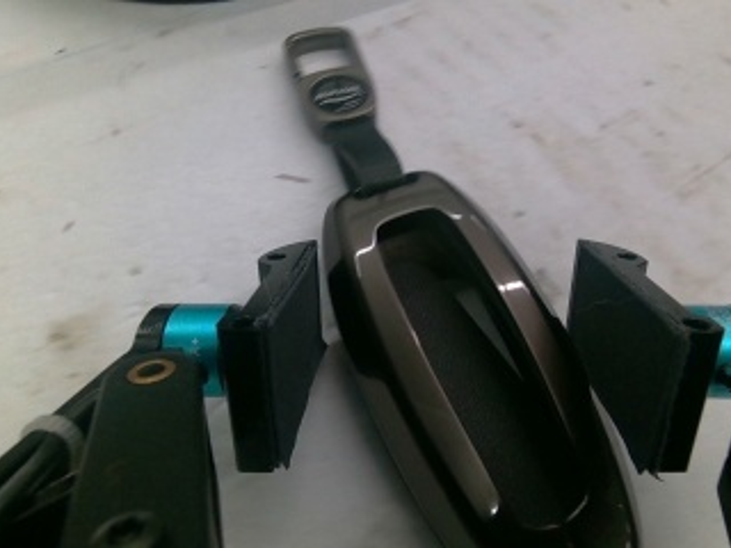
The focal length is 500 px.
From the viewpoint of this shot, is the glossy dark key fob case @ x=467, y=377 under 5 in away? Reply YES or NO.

YES

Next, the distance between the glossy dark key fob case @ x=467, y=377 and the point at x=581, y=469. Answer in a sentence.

From the glossy dark key fob case @ x=467, y=377 to the point at x=581, y=469 it is 0.9 in.

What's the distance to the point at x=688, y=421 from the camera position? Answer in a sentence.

In camera coordinates, the point at x=688, y=421 has a depth of 2.7 in.

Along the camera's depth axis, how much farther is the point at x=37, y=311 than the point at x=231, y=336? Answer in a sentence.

The distance from the camera to the point at x=37, y=311 exceeds that to the point at x=231, y=336 by 1.9 in.

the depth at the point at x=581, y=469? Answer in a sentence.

From the lens, the point at x=581, y=469 is about 3.1 in away.

